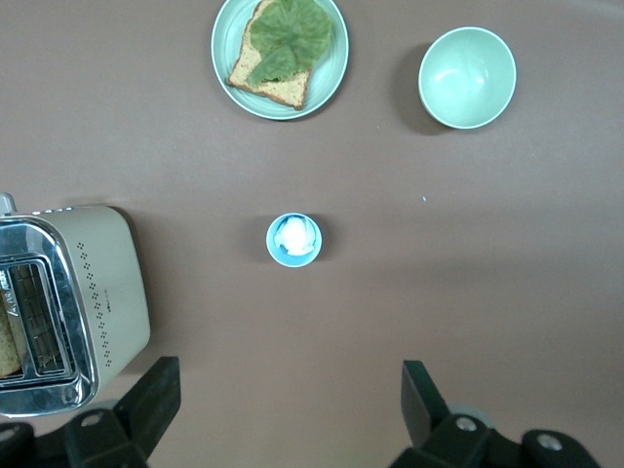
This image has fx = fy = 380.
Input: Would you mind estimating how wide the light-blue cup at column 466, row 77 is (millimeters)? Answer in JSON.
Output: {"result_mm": 134}
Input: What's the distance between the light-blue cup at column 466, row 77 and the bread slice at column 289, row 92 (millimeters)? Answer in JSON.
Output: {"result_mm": 265}
